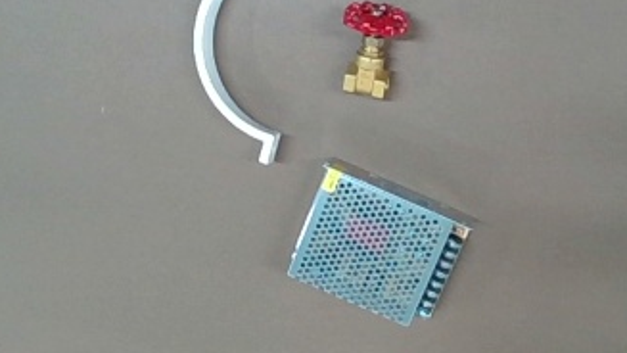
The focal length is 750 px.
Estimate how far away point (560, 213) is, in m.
0.616
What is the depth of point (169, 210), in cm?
65.7
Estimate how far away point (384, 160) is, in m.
0.627
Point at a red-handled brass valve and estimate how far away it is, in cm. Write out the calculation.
Position in the image: (382, 22)
Endpoints: (376, 2), (376, 96)
Apparent size = 96 - 2 = 94 px
Actual size: about 7.4 cm
Distance from the camera = focal length * actual size / apparent size = 750 * 7.4 / 94 = 59.0 cm
